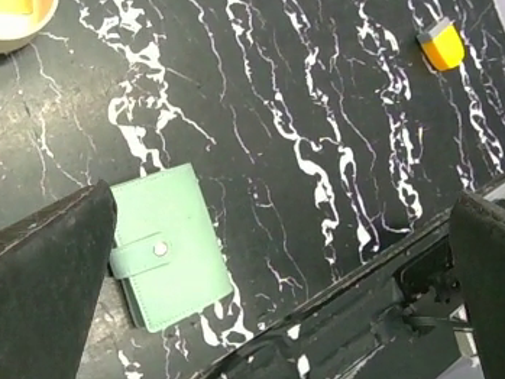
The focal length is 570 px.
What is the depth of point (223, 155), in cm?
47.0
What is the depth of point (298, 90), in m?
0.528
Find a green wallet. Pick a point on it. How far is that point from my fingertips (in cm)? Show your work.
Where the fingertips would meet: at (279, 200), depth ~ 14.9 cm
Green wallet: at (167, 258), depth ~ 40.4 cm
Ahead = object depth - fingertip depth = 40.4 - 14.9 = 25.5 cm
Right of the fingertips ~ -8.3 cm
Down from the fingertips ~ 7.3 cm
Total distance = sqrt(ahead**2 + right**2 + down**2) = sqrt(25.5**2 + (-8.3)**2 + 7.3**2) = 27.8 cm
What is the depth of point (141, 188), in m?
0.406
